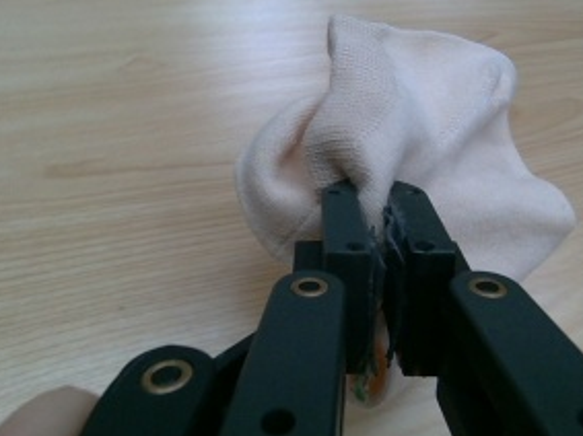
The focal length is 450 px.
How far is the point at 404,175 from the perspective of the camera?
123 millimetres

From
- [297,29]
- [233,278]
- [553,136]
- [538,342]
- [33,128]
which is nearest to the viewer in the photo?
[538,342]

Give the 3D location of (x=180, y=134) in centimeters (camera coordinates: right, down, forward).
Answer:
(-4.6, -3.5, 19.1)

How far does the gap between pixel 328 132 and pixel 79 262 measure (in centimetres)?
9.9

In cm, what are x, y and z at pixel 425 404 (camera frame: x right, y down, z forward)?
(4.2, 5.9, 13.8)

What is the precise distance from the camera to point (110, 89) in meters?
0.202

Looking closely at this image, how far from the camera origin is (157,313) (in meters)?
0.149

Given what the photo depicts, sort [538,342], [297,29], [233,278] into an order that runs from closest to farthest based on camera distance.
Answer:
[538,342] → [233,278] → [297,29]

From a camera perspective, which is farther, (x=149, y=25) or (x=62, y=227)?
(x=149, y=25)

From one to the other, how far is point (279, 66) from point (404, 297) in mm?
169

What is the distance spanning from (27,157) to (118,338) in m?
0.085

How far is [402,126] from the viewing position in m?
0.115

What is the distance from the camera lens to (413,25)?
0.826ft

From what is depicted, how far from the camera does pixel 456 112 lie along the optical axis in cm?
13.2

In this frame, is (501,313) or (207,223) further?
(207,223)

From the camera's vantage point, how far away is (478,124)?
13.4 centimetres

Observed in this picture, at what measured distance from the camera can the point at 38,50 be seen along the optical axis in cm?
21.2

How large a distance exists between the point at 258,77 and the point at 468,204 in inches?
5.07

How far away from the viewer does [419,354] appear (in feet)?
0.274

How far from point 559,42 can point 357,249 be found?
10.19 inches

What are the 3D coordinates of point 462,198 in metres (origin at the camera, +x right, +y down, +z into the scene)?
(0.050, -0.006, 0.127)

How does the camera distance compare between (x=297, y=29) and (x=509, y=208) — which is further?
(x=297, y=29)

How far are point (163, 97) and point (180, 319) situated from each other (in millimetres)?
104
